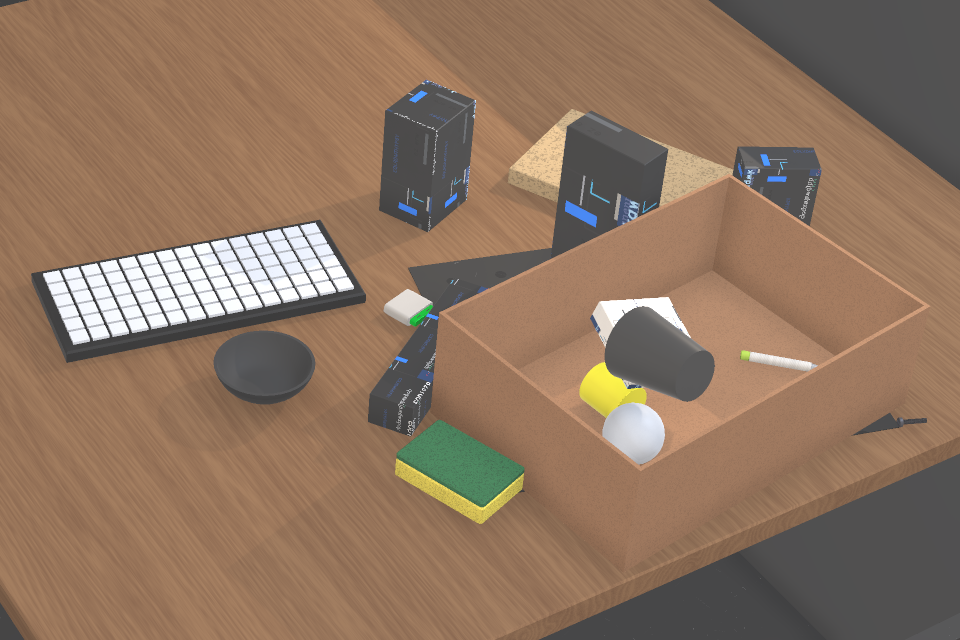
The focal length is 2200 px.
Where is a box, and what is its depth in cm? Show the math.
Position in the image: (426, 155)
Edges: (419, 228), (432, 82)
Span in pixels = sqrt((432 - 419)**2 + (228 - 82)**2) = 147 px
Physical span ~ 15.1 cm
Depth = focal length * physical span / span in pixels = 2200 * 15.1 / 147 = 226.0 cm
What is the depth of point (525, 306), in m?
2.061
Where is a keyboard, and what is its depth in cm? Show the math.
Position in the image: (195, 290)
Edges: (47, 318), (343, 259)
Span in pixels = sqrt((343 - 47)**2 + (318 - 259)**2) = 302 px
Physical span ~ 30.0 cm
Depth = focal length * physical span / span in pixels = 2200 * 30.0 / 302 = 218.5 cm
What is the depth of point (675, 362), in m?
1.928
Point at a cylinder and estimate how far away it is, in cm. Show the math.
Position in the image: (608, 391)
Edges: (599, 412), (621, 380)
Span in pixels = sqrt((621 - 599)**2 + (412 - 380)**2) = 39 px
Physical span ~ 3.6 cm
Depth = focal length * physical span / span in pixels = 2200 * 3.6 / 39 = 203.1 cm
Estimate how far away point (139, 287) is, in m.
2.140
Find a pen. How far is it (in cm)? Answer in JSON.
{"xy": [777, 361], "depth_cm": 213.8}
